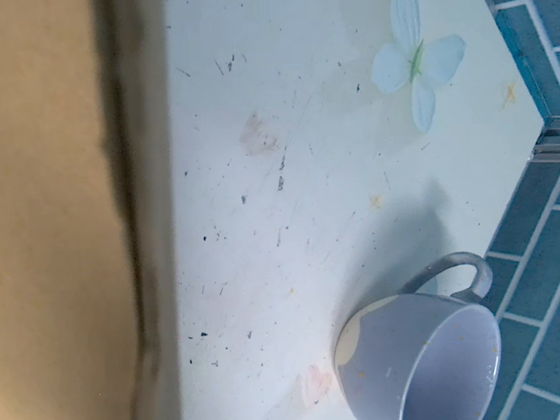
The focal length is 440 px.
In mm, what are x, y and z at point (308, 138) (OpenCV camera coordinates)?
(16, -45, 330)

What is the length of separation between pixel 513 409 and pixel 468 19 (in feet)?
1.149

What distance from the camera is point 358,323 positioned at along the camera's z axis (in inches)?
14.25

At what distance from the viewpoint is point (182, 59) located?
0.839ft

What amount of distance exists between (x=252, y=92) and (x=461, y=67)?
0.227 metres

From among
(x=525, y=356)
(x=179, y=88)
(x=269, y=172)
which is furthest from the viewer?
(x=525, y=356)

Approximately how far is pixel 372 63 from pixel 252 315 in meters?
0.196

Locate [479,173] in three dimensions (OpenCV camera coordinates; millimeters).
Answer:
(182, -29, 488)

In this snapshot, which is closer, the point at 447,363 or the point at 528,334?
the point at 447,363

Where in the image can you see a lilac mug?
(420, 380)

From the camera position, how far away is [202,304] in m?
0.283

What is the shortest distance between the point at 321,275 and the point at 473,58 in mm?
232

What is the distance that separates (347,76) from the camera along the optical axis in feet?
1.145

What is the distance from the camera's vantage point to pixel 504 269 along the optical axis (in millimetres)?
578

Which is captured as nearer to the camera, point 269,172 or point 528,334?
point 269,172

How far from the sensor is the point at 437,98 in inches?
16.74

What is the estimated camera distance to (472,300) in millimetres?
358

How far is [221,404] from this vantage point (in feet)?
0.996
